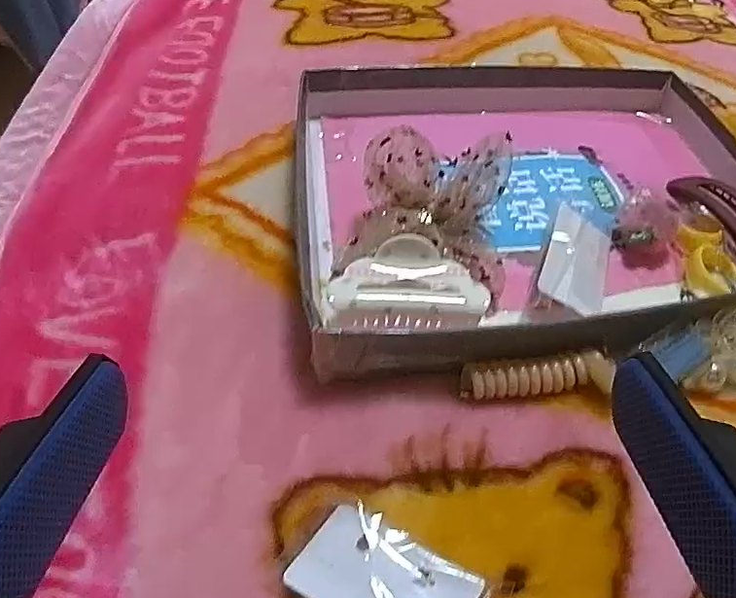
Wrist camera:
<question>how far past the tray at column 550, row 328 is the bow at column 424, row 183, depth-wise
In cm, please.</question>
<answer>6.4</answer>
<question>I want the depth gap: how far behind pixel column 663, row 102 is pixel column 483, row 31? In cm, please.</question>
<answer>7.8</answer>
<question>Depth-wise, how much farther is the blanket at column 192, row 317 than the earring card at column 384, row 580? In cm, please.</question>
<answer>10.2</answer>
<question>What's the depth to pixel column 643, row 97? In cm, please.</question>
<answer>43.4</answer>
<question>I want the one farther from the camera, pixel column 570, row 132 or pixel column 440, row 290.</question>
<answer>pixel column 570, row 132</answer>
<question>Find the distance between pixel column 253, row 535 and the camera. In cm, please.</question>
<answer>23.0</answer>
